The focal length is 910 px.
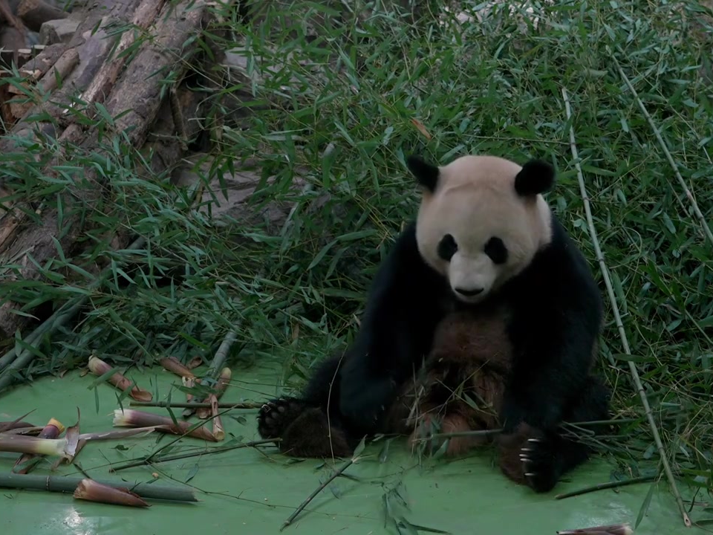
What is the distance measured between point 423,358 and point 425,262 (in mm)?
363

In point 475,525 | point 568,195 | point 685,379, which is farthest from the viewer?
point 568,195

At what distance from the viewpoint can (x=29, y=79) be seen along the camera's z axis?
4522mm

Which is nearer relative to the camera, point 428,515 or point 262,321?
point 428,515

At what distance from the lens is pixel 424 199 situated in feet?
10.4

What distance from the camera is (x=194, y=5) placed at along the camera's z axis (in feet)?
16.7

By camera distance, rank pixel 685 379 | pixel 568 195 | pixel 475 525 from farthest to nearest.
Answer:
pixel 568 195 → pixel 685 379 → pixel 475 525

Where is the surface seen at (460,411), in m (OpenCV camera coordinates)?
(0.37, 0.51, 3.22)

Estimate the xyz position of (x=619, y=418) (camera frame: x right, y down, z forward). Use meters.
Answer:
(0.91, 0.52, 3.14)

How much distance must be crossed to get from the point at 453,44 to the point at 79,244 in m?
2.14

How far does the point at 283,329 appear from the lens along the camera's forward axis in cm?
426

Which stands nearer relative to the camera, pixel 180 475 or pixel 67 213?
pixel 180 475

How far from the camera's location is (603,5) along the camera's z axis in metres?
4.82

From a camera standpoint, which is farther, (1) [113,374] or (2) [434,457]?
(1) [113,374]

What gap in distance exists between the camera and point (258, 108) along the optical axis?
5.41m

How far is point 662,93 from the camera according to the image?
469cm

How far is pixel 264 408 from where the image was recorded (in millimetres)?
3199

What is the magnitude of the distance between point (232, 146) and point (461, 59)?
127cm

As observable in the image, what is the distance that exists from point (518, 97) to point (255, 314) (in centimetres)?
164

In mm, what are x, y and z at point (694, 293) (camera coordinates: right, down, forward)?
(1441, 109, 3867)

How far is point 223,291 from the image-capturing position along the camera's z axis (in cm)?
424

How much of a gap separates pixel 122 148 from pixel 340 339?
1.57m

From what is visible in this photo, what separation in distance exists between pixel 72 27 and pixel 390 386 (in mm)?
6309
